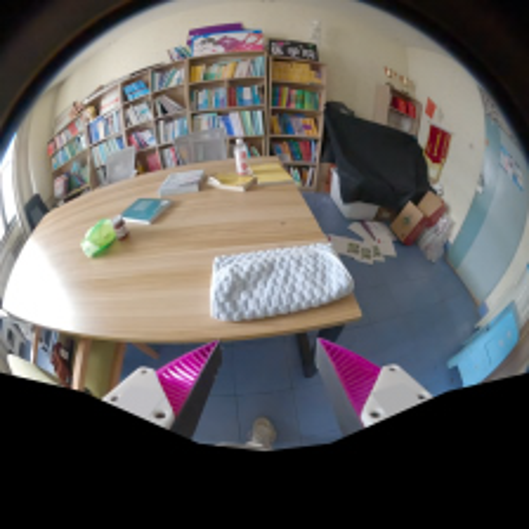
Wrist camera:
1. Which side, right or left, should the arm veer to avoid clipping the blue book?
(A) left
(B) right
B
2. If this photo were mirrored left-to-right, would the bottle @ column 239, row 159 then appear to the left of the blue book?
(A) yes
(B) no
A
